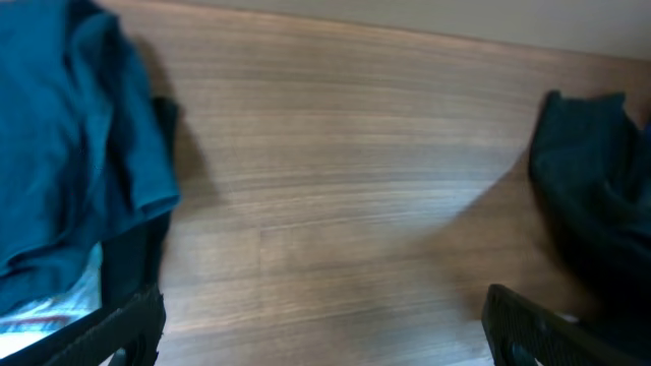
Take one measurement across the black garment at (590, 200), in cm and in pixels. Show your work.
True span ≈ 31.2 cm
Edge pixels: (590, 100), (590, 285)
Span in pixels = 285 - 100 = 185 px
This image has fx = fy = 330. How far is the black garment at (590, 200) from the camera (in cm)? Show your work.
Depth = focal length * true span / span in pixels = 330 * 31.2 / 185 = 55.7 cm
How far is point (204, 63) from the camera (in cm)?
39.3
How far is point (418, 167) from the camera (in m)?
0.451
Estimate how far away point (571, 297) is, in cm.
48.4
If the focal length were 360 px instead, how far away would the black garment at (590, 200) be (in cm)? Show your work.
Depth = focal length * true span / span in pixels = 360 * 31.2 / 185 = 60.7 cm
